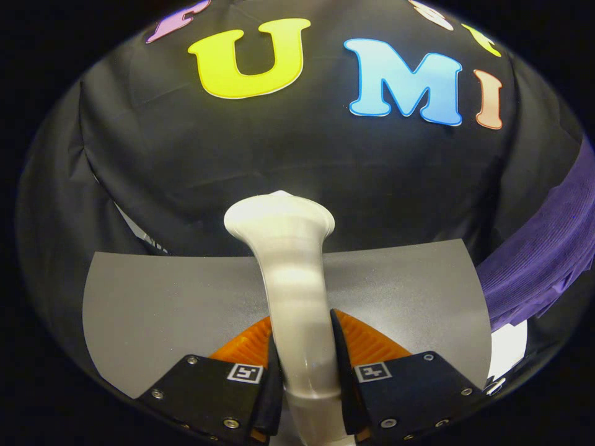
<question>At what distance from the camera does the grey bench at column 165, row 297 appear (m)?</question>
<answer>0.164 m.</answer>
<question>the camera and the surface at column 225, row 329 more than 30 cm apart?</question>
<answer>No.</answer>
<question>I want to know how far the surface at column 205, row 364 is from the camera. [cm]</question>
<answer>6.1 cm.</answer>
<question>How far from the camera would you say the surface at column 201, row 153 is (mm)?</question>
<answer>504 mm.</answer>
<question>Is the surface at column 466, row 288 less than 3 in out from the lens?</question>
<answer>No.</answer>
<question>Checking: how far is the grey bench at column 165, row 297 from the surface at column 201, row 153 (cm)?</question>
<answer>48.1 cm.</answer>
